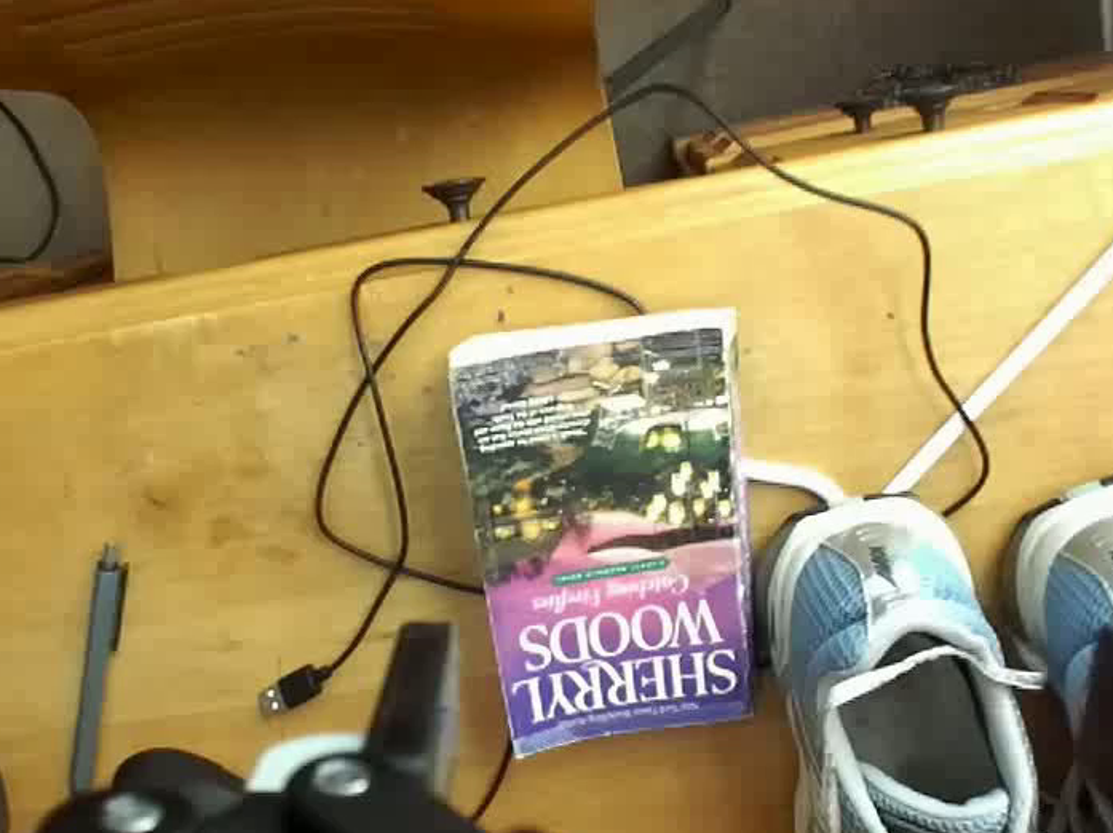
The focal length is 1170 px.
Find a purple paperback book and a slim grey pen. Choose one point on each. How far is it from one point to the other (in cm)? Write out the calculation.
Purple paperback book: at (590, 402), depth ≈ 44.1 cm
Slim grey pen: at (107, 581), depth ≈ 51.8 cm
Offset in the image plane ≈ 22.2 cm
Depth offset = 51.8 - 44.1 = 7.7 cm
Total distance = sqrt(offset in the image plane^2 + depth offset^2) = sqrt(22.2^2 + 7.7^2) = 23.5 cm
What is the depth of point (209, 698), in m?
0.546
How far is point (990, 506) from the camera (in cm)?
48.8
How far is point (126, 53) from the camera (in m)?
0.682
